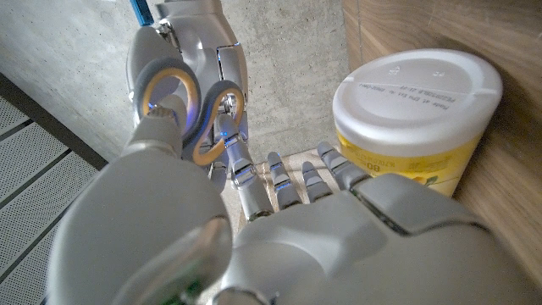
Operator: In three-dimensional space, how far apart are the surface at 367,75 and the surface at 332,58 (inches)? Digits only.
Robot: 24.8
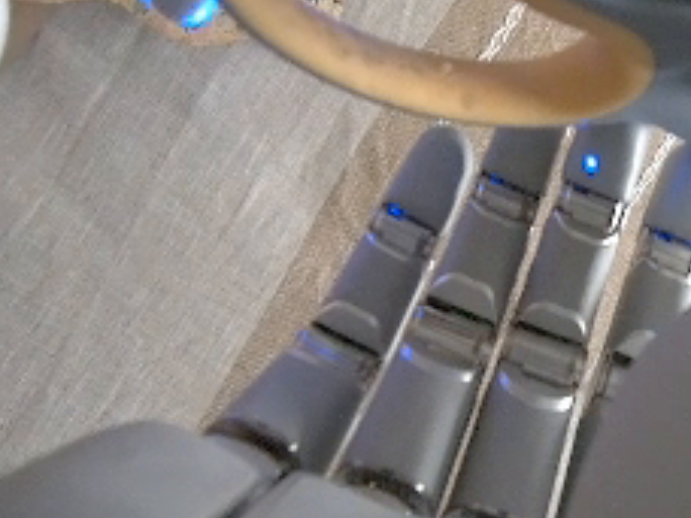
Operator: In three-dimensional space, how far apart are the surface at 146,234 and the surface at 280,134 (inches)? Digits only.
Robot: 5.5
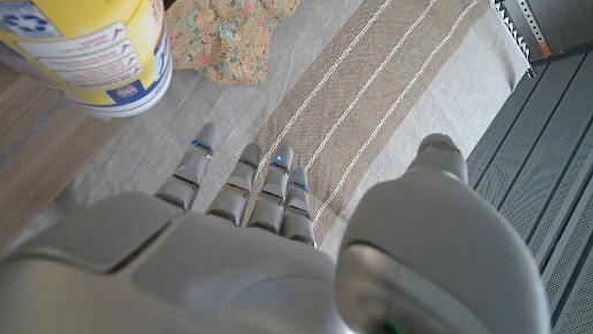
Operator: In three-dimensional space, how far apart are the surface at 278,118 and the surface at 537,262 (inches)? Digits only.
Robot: 53.4
